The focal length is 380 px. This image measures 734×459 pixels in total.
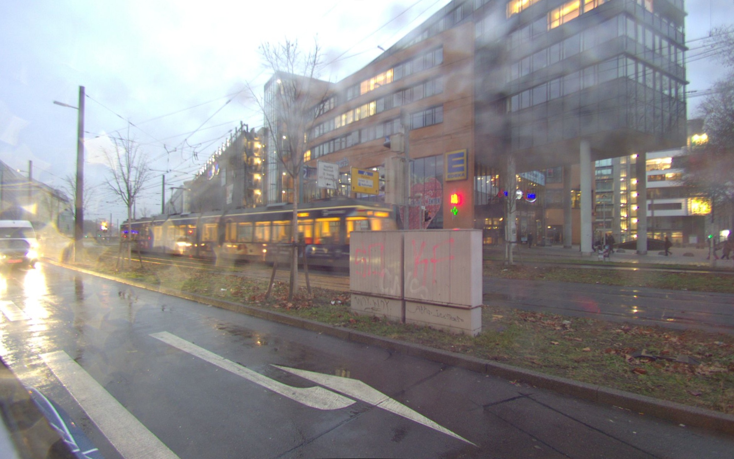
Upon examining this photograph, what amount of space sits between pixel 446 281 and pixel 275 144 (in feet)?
15.4

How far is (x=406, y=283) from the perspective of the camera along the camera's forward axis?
5.93 meters

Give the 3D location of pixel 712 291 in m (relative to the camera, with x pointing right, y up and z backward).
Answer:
(10.68, -1.86, -11.61)

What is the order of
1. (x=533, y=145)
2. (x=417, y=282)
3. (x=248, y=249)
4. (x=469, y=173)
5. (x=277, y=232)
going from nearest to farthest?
(x=417, y=282) < (x=277, y=232) < (x=248, y=249) < (x=533, y=145) < (x=469, y=173)

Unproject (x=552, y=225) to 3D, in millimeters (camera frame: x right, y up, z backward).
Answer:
(32639, 446, -65229)

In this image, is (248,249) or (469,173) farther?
(469,173)

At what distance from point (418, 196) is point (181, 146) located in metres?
18.9

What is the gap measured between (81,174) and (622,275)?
2744cm

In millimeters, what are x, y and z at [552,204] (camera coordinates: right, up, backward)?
(32837, 4024, -65668)

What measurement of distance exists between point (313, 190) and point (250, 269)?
4681cm

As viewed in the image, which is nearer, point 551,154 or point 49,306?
point 49,306

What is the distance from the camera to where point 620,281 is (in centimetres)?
1406

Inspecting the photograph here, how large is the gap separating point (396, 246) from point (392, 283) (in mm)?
578

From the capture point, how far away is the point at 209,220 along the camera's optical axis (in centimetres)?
2583

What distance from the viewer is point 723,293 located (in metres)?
11.1

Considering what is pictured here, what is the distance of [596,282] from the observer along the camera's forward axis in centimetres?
1365

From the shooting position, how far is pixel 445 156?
40482mm

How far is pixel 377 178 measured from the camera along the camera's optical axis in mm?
35082

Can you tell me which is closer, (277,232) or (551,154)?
(277,232)

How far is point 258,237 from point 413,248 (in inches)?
672

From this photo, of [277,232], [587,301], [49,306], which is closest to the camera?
[49,306]

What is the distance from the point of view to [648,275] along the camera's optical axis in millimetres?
15497

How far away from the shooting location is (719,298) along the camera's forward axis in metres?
10.0
